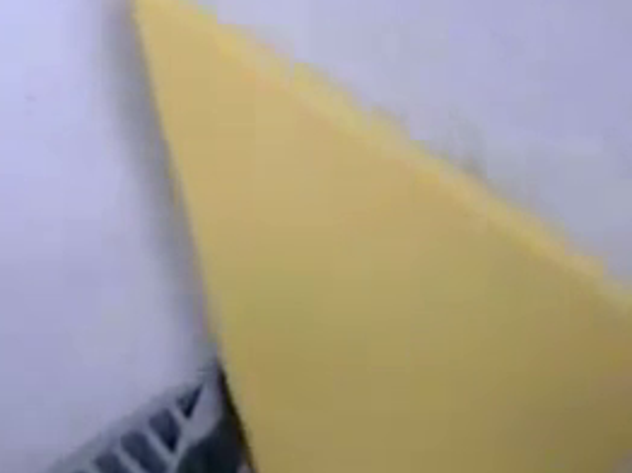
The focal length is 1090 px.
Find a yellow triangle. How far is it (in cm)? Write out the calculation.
Location: (457, 396)
Opposite edges: (232, 388), (618, 285)
Span in the image = sqrt((618 - 232)^2 + (388 - 285)^2) = 400 px
True span ≈ 4.4 cm
Depth = focal length * true span / span in the image = 1090 * 4.4 / 400 = 12.0 cm
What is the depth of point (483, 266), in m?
0.117
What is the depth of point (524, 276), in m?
0.117
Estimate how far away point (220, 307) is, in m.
0.120
